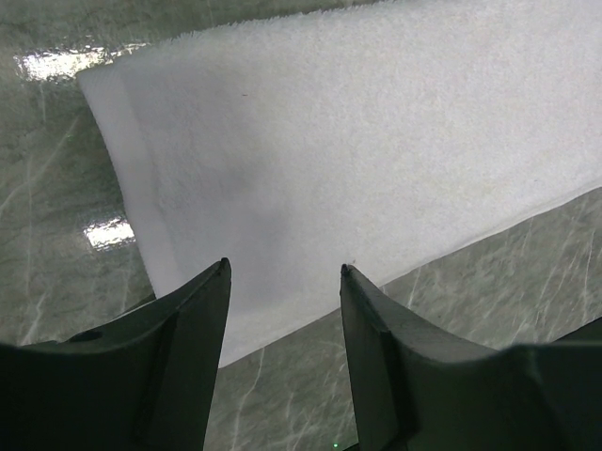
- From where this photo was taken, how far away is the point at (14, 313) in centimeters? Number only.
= 20.7
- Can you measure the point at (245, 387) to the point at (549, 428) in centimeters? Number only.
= 29.1
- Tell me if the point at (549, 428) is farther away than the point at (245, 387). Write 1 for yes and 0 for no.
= 0
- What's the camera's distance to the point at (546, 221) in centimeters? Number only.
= 37.8
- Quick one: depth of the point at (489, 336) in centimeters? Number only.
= 40.6
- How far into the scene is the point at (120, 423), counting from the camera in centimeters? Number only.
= 6.5
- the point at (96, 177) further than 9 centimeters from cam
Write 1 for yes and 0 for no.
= 1
